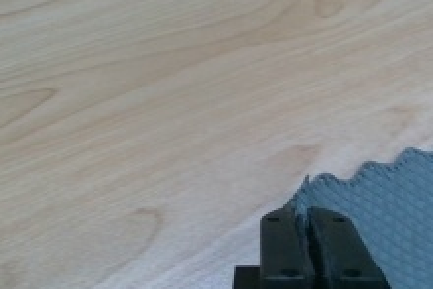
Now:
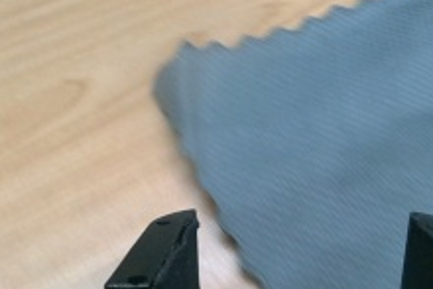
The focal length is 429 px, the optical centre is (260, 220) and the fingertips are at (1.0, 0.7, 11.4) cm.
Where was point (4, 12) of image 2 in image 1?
[74, 105]
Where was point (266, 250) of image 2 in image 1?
out of view
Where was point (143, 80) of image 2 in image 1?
[233, 215]
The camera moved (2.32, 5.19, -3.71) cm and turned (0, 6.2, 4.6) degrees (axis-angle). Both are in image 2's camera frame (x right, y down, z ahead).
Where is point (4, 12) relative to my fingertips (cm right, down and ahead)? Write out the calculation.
In image 1: (74, 105)
Lens distortion: small
Without the rotation = (74, 105) rotated by (0, -6.2, -4.6) degrees = (7, 117)
Disparity in y = 117 - 12 = 105 px
Pixels from centre = 117 - 220 = -103 px
Depth = (focal length * move down - pixels from centre * move ahead) / disparity = (429 * 5.19 - (-103) * (-3.71)) / 105 = (2226.51 - 382.13) / 105 = 1844.38 / 105 = 17.6 cm
Right of the camera ≈ -10.6 cm
Down from the camera ≈ -8.7 cm
Offset = (right, down, depth) - fingertips = (-10.6, -8.7, 17.6) - (1.0, 0.7, 11.4) = (-11.6, -9.4, 6.2) cm
Would the fingertips close on that exact spot? no
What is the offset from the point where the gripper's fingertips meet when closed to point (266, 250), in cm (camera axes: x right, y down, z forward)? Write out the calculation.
In image 1: out of view, so can't triangulate
Estimated depth ≈ 12.7 cm
Right of the camera = (x - centre x) * depth / focal length = (266 - 260) * 12.7 / 429 = 0.2 cm
Down from the camera = (y - centre y) * depth / focal length = (250 - 220) * 12.7 / 429 = 0.9 cm
Offset = (right, down, depth) - fingertips = (0.2, 0.9, 12.7) - (1.0, 0.7, 11.4) = (-0.8, 0.2, 1.3) cm
Would the fingertips close on that exact spot? maybe
